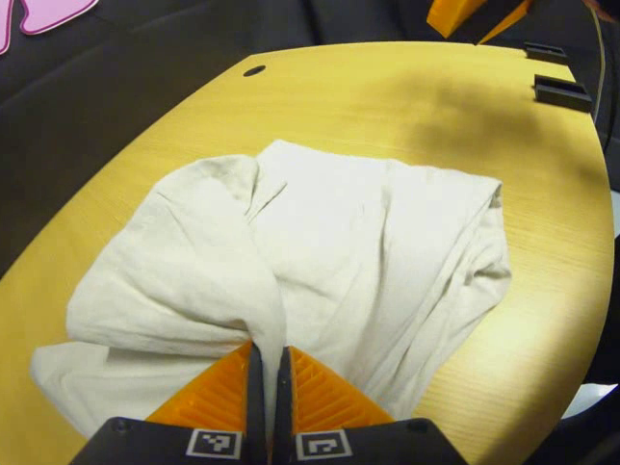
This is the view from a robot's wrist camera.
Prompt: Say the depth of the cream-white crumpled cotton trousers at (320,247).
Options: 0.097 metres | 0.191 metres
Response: 0.191 metres

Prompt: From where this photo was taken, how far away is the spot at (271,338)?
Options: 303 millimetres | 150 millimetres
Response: 150 millimetres

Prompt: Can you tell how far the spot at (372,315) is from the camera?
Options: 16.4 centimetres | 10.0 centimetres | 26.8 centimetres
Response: 16.4 centimetres

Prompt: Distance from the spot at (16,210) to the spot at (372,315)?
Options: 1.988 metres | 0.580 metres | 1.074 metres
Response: 0.580 metres

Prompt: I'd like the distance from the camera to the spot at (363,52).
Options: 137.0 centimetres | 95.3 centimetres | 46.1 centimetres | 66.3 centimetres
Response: 46.1 centimetres

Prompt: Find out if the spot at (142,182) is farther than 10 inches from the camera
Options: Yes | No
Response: Yes

